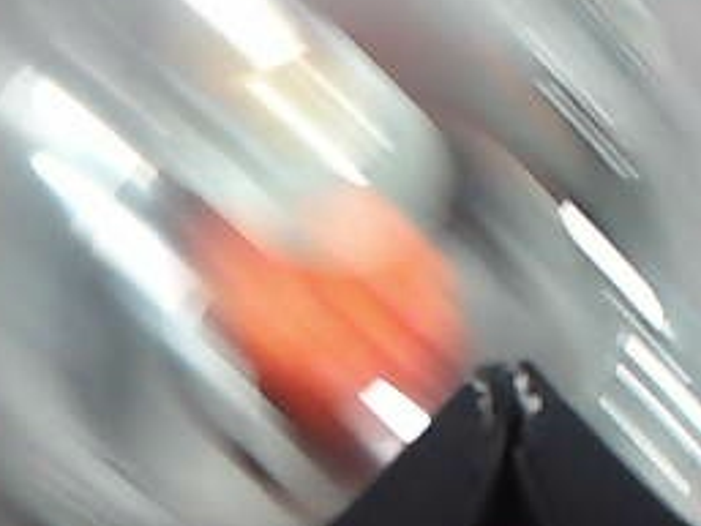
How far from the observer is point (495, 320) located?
1.682ft

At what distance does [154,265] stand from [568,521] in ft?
1.277

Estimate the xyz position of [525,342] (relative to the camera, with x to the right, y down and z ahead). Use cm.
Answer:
(7.1, 3.3, 50.8)

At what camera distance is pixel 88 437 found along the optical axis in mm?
397

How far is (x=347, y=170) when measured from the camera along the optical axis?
36.6 cm

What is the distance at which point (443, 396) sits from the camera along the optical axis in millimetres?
476

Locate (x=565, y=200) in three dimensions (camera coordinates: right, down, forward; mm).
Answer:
(85, -25, 487)

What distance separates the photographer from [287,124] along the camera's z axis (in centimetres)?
36.7

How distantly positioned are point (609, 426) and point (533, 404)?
1.297 ft

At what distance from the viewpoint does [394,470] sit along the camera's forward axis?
10.6cm

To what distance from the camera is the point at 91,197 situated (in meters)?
0.454

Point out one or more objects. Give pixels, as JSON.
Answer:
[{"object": "pumpkin", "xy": [328, 301]}]

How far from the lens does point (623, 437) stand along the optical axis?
50.0cm

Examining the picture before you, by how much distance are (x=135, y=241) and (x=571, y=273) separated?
168 mm
